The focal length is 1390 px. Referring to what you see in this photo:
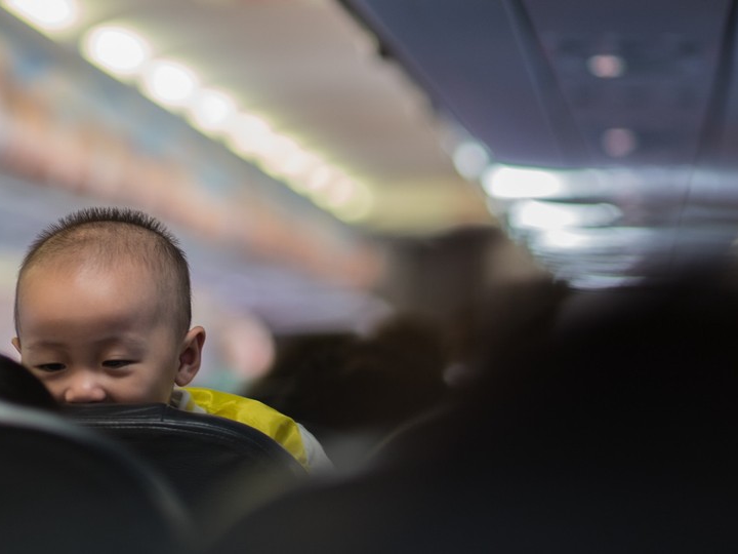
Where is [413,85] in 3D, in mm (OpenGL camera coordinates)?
(213, 919, -6703)

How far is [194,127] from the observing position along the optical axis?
11063mm

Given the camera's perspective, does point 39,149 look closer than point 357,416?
No

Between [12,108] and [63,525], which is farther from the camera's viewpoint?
[12,108]

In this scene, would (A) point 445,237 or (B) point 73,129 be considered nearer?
(B) point 73,129

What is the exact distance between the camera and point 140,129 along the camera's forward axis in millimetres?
9977

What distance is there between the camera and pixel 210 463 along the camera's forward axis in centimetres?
117

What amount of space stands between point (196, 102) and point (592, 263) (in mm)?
7268

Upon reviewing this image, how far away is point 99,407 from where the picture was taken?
3.84 ft

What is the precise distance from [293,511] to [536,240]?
43.9 feet

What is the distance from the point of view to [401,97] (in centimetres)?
1189

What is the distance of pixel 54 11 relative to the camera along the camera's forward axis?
24.8ft

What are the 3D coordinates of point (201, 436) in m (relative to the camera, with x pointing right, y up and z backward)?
(-0.14, -0.13, -1.14)

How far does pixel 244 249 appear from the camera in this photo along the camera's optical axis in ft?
42.4

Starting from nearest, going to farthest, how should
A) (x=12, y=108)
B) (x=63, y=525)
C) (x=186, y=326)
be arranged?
(x=63, y=525), (x=186, y=326), (x=12, y=108)

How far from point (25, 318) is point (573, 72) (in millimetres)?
4743

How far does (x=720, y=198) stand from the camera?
1120cm

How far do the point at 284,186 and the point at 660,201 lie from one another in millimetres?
4346

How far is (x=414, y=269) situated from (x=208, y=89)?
44.0 feet

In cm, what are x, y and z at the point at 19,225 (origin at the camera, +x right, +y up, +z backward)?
(-268, 40, -1055)

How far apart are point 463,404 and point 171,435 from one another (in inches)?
17.4

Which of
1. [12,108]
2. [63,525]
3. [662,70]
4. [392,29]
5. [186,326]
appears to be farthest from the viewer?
[12,108]

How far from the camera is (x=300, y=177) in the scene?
14.4 metres
